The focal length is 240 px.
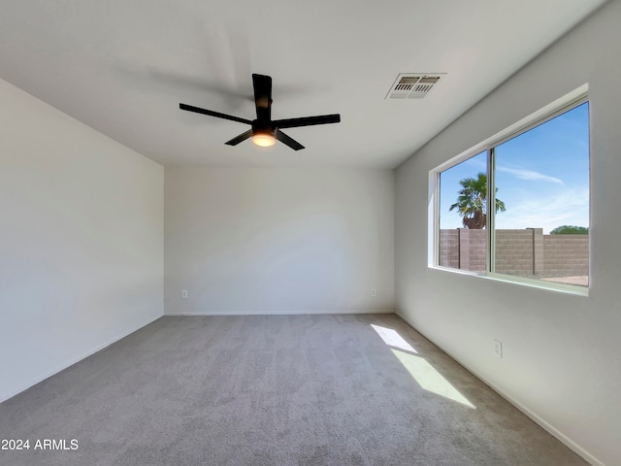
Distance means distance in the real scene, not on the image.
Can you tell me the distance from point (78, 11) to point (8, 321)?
7.43 feet

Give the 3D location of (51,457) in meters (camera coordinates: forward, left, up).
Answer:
(1.39, 1.47, -1.28)

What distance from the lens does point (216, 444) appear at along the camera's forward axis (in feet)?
4.83

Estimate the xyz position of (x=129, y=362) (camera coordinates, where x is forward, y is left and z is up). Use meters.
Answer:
(2.45, 1.82, -1.30)

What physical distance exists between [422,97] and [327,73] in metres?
0.87

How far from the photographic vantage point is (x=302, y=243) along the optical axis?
4102mm

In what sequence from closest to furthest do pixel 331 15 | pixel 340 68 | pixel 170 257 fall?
pixel 331 15 → pixel 340 68 → pixel 170 257

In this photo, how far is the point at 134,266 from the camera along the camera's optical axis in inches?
132

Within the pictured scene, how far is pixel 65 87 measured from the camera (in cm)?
195

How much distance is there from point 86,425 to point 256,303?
2.50 meters

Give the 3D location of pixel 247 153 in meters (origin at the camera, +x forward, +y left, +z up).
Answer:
(3.43, 0.88, 1.11)

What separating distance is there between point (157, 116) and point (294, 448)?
2949 millimetres

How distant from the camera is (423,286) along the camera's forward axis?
3.22 m

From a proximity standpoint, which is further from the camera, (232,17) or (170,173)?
(170,173)

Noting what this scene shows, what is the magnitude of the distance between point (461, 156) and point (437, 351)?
2.11 meters

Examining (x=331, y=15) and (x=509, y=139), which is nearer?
(x=331, y=15)

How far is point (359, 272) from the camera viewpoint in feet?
13.6

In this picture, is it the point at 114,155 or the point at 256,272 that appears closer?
the point at 114,155

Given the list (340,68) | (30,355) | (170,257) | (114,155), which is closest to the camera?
(340,68)

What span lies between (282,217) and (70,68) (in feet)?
9.28

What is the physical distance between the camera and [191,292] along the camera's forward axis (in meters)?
4.02

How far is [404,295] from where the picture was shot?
150 inches

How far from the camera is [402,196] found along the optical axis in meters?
3.92
